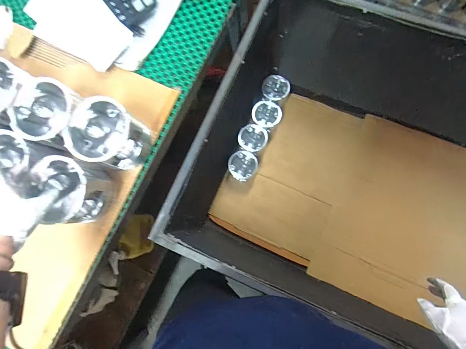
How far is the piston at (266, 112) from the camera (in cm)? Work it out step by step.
Opposite edges: (251, 114), (282, 114)
Actual span ≈ 13.1 cm
Span in pixels = 282 - 251 = 31 px
Focal length ≈ 250 px
Depth = focal length × actual span / span in pixels = 250 × 13.1 / 31 = 105.6 cm
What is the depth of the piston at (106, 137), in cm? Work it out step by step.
Opposite edges: (70, 116), (146, 155)
Actual span ≈ 16.0 cm
Span in pixels = √((146 - 70)² + (155 - 116)²) = 85 px
Depth = focal length × actual span / span in pixels = 250 × 16.0 / 85 = 47.1 cm
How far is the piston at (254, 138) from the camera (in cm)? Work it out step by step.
Opposite edges: (237, 138), (268, 138)
Actual span ≈ 13.2 cm
Span in pixels = 268 - 237 = 31 px
Depth = focal length × actual span / span in pixels = 250 × 13.2 / 31 = 106.5 cm
